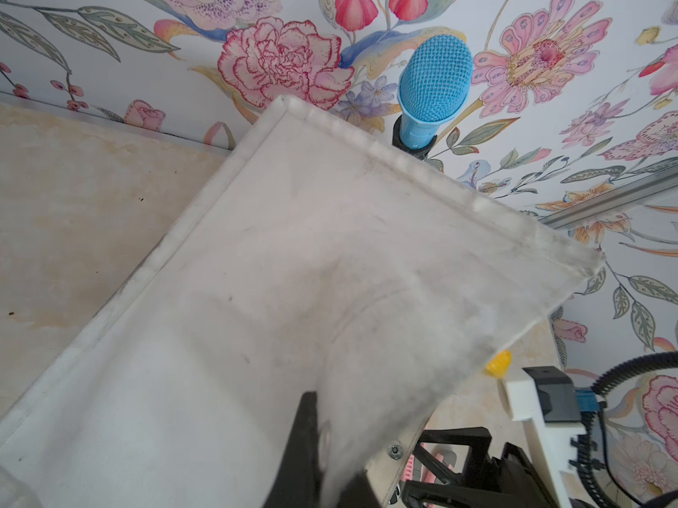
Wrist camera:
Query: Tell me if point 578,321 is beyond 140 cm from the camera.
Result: No
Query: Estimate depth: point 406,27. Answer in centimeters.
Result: Approximately 30.1 cm
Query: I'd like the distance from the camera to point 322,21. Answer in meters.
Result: Approximately 0.289 m
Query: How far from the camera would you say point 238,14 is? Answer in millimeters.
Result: Approximately 277 mm
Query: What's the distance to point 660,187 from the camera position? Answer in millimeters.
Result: Approximately 610 mm
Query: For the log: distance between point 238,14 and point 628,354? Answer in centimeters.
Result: Approximately 90.4 cm
